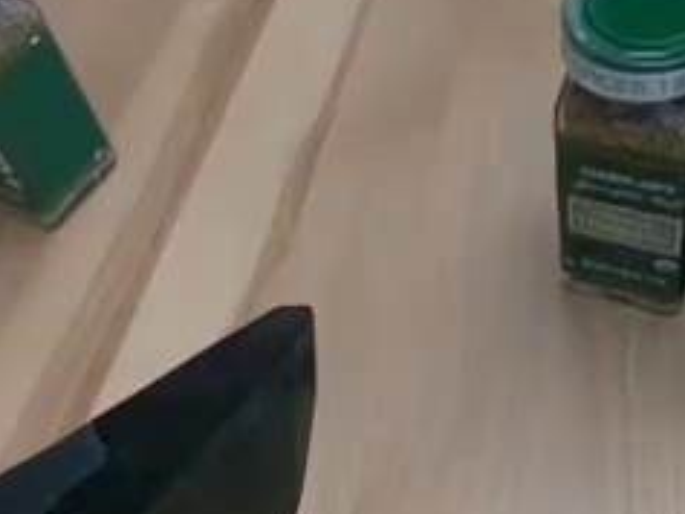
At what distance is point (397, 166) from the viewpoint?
360 millimetres

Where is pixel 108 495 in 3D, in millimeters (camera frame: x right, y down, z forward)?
(-15, 16, 66)

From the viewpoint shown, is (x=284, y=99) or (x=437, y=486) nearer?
(x=437, y=486)

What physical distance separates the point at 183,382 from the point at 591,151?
18.9 cm

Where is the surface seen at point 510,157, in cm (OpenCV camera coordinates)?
(6.5, -3.8, 35.1)

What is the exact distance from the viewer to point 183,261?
35.2 centimetres

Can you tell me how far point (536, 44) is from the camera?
0.387 meters

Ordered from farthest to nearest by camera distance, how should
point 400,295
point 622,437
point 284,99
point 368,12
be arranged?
1. point 368,12
2. point 284,99
3. point 400,295
4. point 622,437

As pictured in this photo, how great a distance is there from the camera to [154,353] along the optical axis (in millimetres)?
329

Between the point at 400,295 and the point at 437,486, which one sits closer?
the point at 437,486

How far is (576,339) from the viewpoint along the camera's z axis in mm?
298

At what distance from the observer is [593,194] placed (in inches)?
10.40

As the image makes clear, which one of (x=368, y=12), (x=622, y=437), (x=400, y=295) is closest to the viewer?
(x=622, y=437)

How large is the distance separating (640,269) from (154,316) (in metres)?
0.167

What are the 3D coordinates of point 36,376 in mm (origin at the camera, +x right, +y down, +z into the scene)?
(-101, 39, 333)

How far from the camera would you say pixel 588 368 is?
0.291m

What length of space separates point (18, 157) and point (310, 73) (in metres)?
0.123

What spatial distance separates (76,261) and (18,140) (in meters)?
0.049

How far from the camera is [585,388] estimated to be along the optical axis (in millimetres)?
287

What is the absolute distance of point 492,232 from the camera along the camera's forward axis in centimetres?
33.1

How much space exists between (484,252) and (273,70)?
0.139 metres

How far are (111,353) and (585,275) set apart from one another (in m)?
0.162

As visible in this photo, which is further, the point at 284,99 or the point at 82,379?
the point at 284,99
